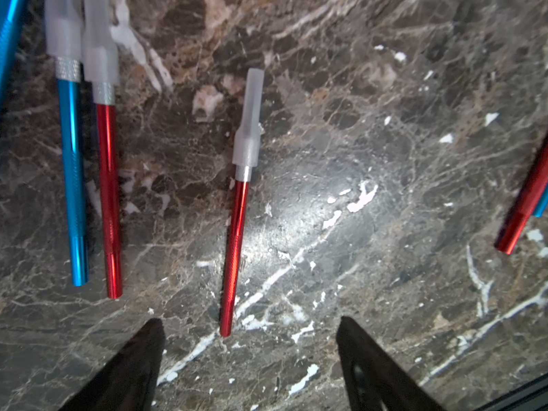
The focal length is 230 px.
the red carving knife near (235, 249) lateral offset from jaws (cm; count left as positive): +0.8
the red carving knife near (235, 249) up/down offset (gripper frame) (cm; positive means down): -0.7
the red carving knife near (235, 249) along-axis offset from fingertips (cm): 4.1
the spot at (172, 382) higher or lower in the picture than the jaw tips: lower
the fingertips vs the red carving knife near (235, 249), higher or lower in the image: lower
